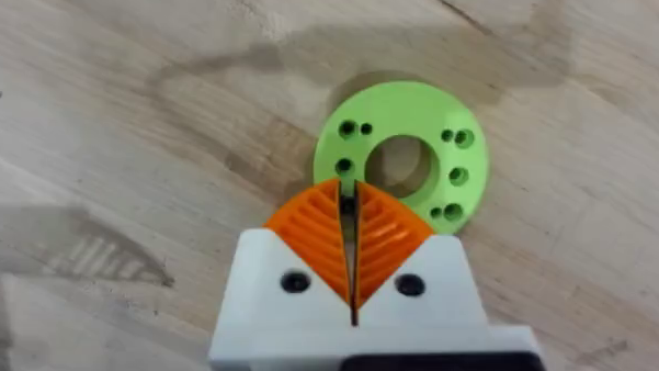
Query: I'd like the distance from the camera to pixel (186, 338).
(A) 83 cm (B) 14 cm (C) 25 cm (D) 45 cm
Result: (C) 25 cm
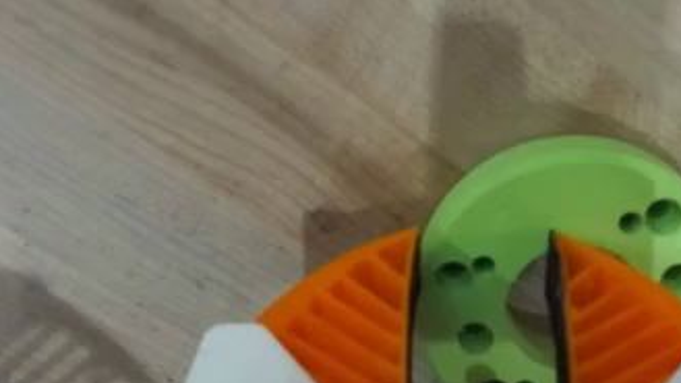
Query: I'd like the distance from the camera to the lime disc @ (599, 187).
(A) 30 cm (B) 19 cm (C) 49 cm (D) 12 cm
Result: (B) 19 cm
